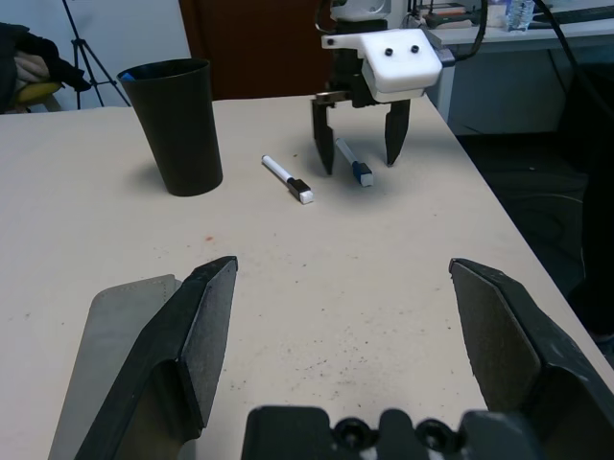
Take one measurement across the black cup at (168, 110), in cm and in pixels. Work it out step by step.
Real span ≈ 13.0 cm
Opposite edges: (163, 62), (178, 194)
Span in the image = √((178 - 163)² + (194 - 62)²) = 133 px
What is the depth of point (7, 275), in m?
0.29
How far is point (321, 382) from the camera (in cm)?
19.6
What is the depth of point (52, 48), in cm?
136.6
